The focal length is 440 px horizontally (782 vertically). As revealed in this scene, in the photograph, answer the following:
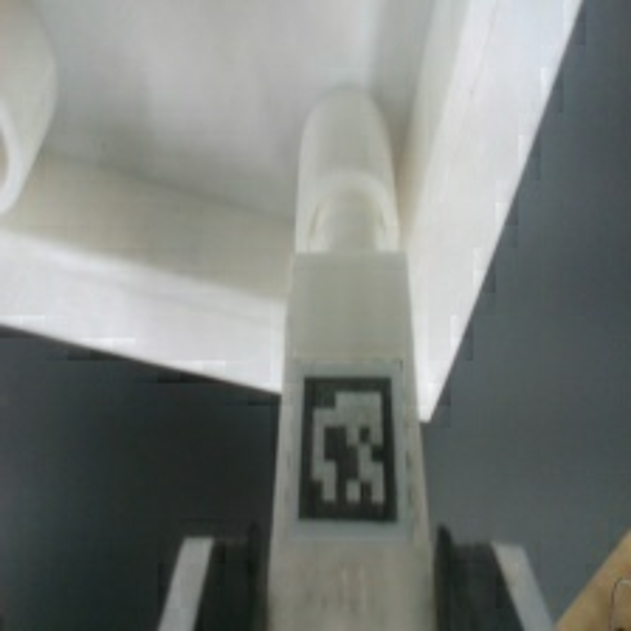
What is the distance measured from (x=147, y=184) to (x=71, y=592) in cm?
22.3

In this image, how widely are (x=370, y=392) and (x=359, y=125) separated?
7.3 centimetres

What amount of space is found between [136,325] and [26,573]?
0.212 m

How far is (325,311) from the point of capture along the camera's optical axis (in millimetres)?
86

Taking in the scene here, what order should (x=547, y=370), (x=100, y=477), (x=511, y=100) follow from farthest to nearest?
(x=100, y=477)
(x=547, y=370)
(x=511, y=100)

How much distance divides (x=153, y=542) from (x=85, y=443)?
6.0 cm

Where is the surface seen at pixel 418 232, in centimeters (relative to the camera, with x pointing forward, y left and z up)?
(14.0, -3.1, 1.4)

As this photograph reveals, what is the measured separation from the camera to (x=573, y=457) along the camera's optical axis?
233mm

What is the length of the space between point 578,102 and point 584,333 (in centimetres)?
7.0

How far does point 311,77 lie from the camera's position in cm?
14.7

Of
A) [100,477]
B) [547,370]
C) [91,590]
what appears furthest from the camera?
[91,590]

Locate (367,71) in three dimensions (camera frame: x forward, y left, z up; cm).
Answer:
(14.6, -1.6, 4.4)

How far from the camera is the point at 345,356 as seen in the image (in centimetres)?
8.3

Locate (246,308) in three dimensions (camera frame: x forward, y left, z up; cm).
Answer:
(15.3, 2.5, 0.0)

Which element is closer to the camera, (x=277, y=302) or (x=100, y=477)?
(x=277, y=302)

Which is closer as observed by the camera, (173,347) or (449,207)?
(449,207)

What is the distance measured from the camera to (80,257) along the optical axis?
146mm

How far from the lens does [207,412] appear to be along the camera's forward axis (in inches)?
8.74

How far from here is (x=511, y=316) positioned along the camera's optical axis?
0.193 metres

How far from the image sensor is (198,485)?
248 millimetres

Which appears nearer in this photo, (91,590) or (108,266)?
(108,266)

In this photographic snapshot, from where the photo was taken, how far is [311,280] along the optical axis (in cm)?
8.9

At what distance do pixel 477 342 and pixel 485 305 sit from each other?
13 mm
